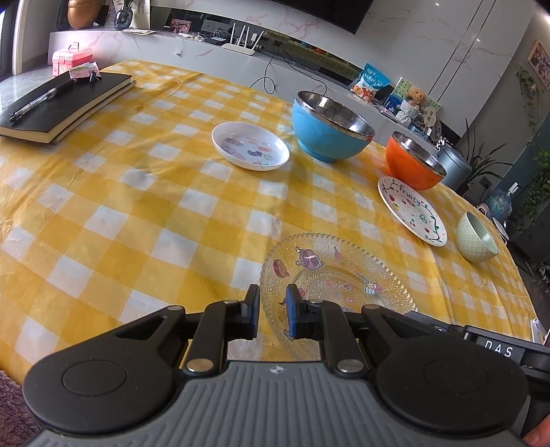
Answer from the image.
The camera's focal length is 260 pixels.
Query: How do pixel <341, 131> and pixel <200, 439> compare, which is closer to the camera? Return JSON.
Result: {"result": "pixel <200, 439>"}
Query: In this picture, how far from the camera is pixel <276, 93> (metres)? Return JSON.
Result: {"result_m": 1.363}
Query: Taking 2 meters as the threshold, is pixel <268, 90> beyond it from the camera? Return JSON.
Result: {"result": false}
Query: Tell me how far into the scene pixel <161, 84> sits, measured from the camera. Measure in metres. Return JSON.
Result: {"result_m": 0.356}
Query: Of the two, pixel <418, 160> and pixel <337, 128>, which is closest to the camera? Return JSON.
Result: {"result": "pixel <337, 128>"}
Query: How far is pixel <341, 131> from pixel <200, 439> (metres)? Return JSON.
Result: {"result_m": 0.321}
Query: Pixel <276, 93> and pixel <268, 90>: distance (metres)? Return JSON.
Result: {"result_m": 0.047}
